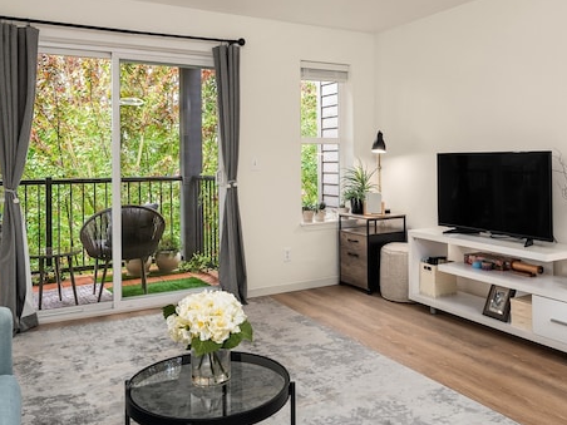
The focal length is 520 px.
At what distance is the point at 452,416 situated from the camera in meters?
2.52

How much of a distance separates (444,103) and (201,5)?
2.29 metres

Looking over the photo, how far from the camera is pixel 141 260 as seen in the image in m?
4.54

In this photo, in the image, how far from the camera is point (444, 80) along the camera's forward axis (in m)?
4.60

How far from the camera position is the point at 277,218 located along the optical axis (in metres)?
4.98

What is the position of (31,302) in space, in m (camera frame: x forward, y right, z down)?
(4.02, -1.91, 0.68)

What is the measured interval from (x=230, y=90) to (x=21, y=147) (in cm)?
173

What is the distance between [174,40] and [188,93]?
0.46 metres

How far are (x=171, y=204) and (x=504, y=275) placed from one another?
276cm

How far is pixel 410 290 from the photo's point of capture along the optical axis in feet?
14.5

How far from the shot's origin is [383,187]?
538 cm

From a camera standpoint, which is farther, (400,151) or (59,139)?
(400,151)

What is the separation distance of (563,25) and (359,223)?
253 centimetres

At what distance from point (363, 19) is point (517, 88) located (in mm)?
1598

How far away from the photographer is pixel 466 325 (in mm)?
3973

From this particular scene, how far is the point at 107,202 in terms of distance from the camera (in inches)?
172

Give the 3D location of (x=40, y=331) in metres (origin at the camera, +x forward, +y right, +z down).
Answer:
(3.92, -1.79, 0.88)

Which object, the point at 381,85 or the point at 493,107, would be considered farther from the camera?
the point at 381,85

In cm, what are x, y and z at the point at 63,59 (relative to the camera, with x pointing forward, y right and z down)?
(414, -175, -122)

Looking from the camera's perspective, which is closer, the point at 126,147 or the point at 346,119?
the point at 126,147

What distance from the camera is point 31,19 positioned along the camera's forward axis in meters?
3.87
